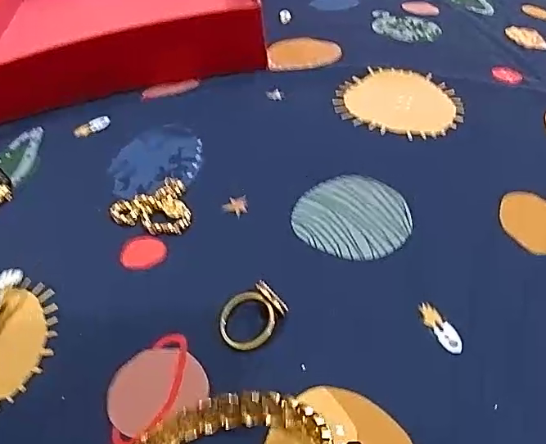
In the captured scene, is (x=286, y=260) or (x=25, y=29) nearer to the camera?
(x=286, y=260)

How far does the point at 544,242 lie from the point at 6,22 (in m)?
0.476

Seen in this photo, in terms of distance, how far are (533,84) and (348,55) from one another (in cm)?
12.1

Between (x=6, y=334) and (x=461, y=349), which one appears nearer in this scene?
(x=461, y=349)

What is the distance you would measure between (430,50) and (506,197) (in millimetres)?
154

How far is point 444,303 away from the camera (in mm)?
174

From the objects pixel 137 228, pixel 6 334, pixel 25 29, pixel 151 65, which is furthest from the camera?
pixel 25 29

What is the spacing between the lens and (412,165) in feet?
0.760

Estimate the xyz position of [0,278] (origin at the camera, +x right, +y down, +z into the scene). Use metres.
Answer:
(-0.119, 0.021, 0.200)

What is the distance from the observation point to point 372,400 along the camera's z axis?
0.149 m

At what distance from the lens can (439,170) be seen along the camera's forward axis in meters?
0.227

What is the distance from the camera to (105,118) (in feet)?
0.946

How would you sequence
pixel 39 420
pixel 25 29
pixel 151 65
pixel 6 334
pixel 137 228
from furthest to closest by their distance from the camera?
pixel 25 29 → pixel 151 65 → pixel 137 228 → pixel 6 334 → pixel 39 420

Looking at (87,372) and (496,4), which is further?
(496,4)

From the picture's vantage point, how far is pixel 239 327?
175 millimetres

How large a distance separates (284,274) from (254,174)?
0.062 meters

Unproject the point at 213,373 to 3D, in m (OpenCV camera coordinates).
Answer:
(-0.020, 0.050, 0.162)

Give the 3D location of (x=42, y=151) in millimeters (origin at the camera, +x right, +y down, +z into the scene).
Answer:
(-134, -47, 277)

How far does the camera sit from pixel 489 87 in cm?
28.5

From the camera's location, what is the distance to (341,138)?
0.251 metres

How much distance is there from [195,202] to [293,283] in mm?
65

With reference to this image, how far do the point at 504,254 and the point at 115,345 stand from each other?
0.507ft

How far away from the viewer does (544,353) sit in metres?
0.155
